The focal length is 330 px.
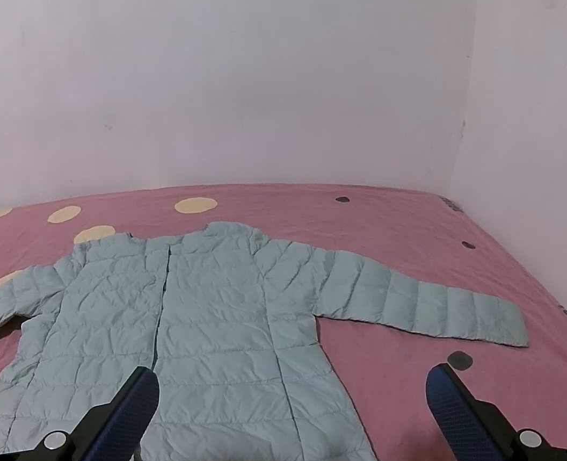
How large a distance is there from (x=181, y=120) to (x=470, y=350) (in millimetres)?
910

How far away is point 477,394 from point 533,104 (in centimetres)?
71.8

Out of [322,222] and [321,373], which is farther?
[322,222]

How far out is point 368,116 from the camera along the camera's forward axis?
0.953 meters

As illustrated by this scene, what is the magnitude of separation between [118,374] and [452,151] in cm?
111.7

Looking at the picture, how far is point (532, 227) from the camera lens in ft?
2.117

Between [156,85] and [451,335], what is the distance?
0.949 meters

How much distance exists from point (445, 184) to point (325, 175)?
0.434 meters

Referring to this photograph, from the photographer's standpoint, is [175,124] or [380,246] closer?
[380,246]

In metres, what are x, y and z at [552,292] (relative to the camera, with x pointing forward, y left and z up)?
(0.567, -0.617, -0.114)

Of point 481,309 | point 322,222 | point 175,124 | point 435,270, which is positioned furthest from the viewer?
point 175,124

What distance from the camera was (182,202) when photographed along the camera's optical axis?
810 millimetres

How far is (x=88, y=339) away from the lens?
367mm

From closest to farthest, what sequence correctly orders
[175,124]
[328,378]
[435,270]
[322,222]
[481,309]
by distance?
[328,378], [481,309], [435,270], [322,222], [175,124]

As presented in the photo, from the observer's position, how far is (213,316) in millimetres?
425

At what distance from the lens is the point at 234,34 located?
32.20 inches

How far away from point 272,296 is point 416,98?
0.816 meters

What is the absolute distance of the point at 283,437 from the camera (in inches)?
10.22

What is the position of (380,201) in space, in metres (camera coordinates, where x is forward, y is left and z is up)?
(0.842, -0.253, 0.081)

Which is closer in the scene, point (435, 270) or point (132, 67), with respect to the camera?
point (435, 270)

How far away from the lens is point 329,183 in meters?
1.038

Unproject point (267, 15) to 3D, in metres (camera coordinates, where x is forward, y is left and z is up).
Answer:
(0.798, 0.047, 0.616)

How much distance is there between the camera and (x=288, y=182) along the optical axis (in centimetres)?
102.4
